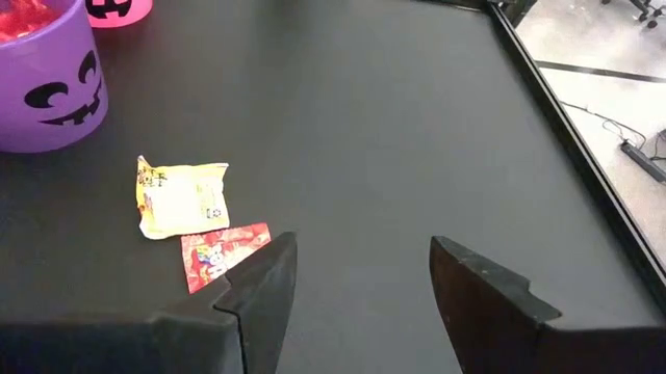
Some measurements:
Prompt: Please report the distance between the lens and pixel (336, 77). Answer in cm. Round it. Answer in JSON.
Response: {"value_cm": 43}

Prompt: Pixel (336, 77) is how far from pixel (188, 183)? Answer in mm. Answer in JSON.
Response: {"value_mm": 234}

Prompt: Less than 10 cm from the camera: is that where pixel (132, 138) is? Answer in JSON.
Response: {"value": false}

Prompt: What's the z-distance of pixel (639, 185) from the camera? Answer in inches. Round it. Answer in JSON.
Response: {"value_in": 74}

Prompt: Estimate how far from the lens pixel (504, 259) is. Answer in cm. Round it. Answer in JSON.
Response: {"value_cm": 36}

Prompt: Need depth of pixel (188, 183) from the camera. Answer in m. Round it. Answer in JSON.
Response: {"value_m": 0.29}

